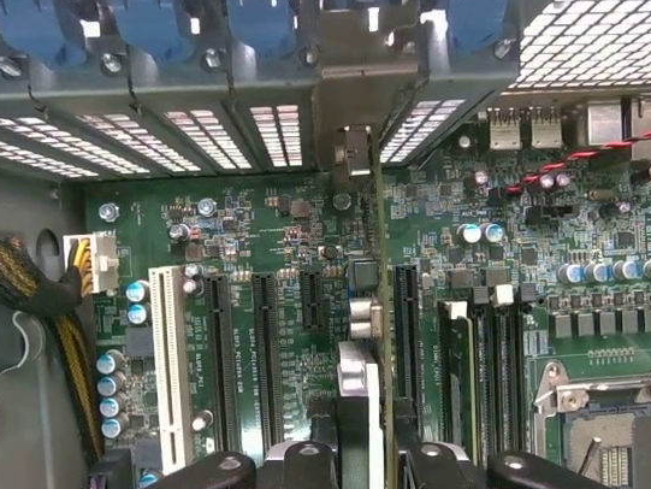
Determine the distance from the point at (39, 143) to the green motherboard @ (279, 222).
Approx. 97 mm.

